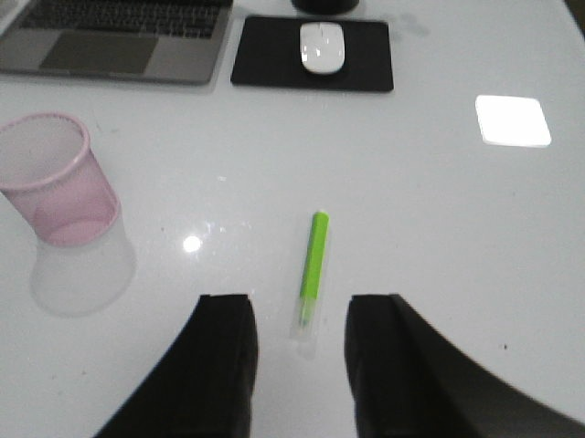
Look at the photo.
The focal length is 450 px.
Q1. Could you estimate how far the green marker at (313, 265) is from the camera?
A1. Roughly 0.405 m.

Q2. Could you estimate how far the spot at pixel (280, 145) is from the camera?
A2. Roughly 0.508 m.

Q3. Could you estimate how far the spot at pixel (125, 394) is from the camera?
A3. Roughly 0.356 m.

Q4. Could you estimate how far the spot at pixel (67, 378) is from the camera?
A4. Roughly 0.362 m.

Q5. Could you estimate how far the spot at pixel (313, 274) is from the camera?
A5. Roughly 0.401 m.

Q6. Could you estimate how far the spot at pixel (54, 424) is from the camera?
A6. Roughly 0.343 m.

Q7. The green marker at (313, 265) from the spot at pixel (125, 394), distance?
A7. Roughly 0.183 m.

